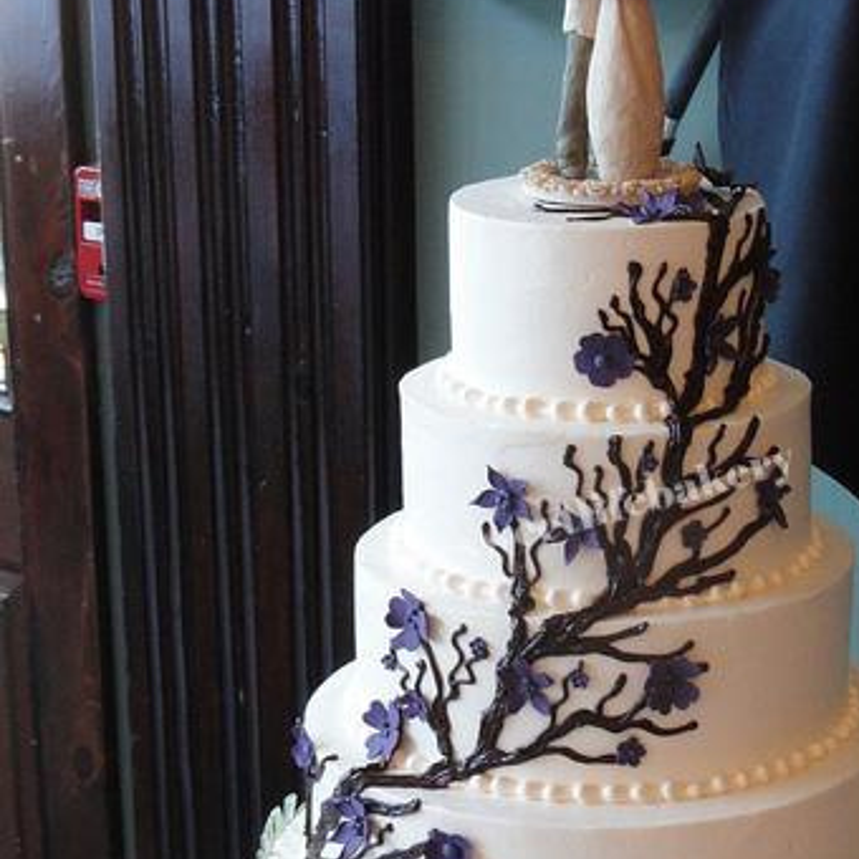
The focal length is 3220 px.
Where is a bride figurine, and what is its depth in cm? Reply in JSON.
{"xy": [630, 46], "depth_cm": 202.0}
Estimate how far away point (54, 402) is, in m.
3.17
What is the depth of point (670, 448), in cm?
200.0
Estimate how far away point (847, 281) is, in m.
2.38
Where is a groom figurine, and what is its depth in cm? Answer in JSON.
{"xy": [584, 1], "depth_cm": 204.3}
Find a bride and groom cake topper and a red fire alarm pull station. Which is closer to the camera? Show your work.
Bride and groom cake topper: pixel (610, 44), depth: about 201.9 cm
Red fire alarm pull station: pixel (89, 233), depth: about 308.1 cm
Compare the depths: 201.9 < 308.1
Closer: bride and groom cake topper
